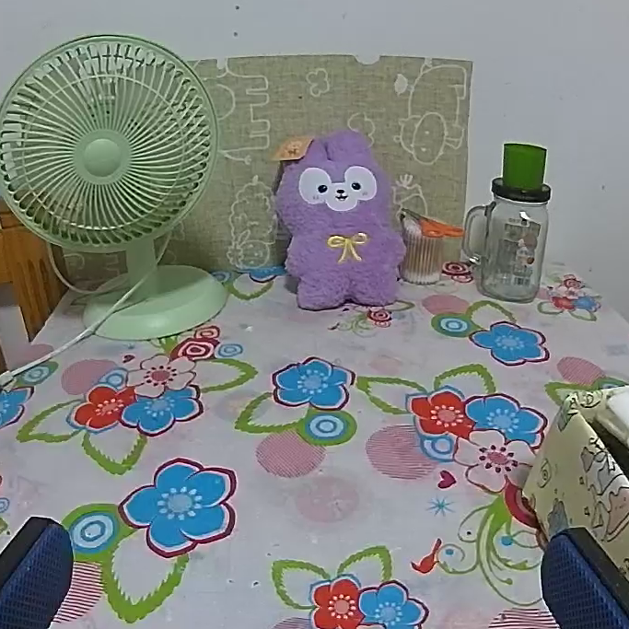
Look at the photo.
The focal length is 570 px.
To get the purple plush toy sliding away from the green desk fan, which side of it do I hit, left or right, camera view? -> left
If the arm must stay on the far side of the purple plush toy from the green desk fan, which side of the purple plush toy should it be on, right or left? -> right
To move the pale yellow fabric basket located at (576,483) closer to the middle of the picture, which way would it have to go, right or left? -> left
